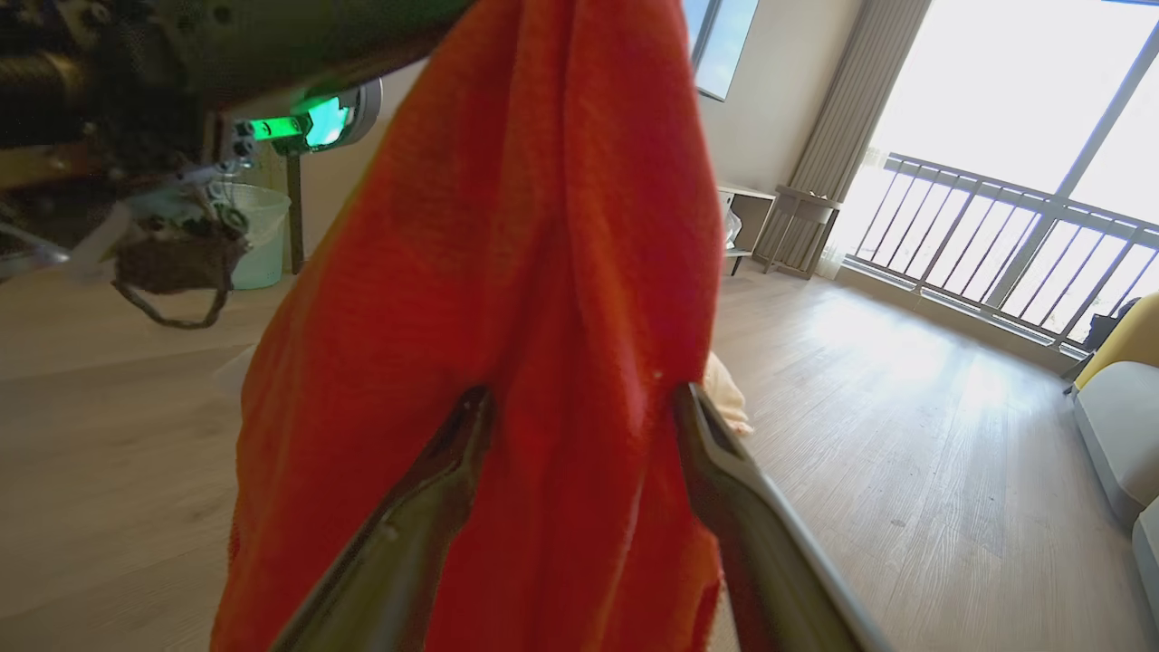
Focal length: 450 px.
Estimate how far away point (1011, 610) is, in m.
0.798
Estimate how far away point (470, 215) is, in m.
0.093
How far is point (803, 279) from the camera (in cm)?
284.0
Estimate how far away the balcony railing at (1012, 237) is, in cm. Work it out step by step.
Real span ≈ 74.9 cm
Edges: (989, 319), (1027, 188)
Span in the image = √((1027 − 989)² + (319 − 188)²) = 136 px
Distance from the camera = focal length × real span ÷ span in the image = 450 × 74.9 ÷ 136 = 247.8 cm
